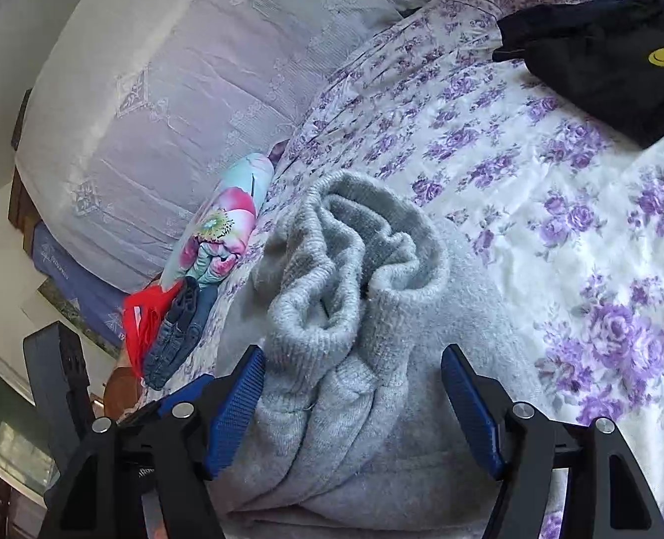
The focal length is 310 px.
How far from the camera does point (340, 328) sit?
0.099 m

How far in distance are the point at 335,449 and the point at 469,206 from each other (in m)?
0.210

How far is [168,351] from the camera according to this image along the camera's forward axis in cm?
53.5

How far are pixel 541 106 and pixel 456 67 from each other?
0.307 metres

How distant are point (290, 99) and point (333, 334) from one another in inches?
33.81

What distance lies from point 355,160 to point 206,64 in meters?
0.624

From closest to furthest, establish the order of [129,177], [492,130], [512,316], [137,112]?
[512,316] → [492,130] → [137,112] → [129,177]

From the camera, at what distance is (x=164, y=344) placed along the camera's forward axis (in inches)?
20.87

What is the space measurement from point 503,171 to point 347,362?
22.3 centimetres

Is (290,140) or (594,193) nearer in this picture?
(594,193)

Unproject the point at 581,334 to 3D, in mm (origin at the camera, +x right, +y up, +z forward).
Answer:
(109, -29, 100)

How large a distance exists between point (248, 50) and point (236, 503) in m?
0.943

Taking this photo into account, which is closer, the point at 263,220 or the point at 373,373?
the point at 373,373

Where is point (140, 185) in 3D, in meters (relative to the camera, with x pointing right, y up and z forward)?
(-0.677, 0.293, 0.904)

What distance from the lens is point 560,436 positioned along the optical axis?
0.057 meters

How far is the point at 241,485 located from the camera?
0.101 m

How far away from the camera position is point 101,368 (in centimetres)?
144.5

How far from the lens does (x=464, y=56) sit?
0.462m

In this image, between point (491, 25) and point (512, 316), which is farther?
point (491, 25)

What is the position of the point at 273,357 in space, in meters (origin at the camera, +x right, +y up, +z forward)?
(-0.020, -0.030, 0.102)

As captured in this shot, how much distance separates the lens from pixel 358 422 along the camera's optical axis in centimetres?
10.0

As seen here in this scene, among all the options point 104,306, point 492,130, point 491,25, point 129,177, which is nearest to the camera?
point 492,130

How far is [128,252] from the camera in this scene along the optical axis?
1.052 meters
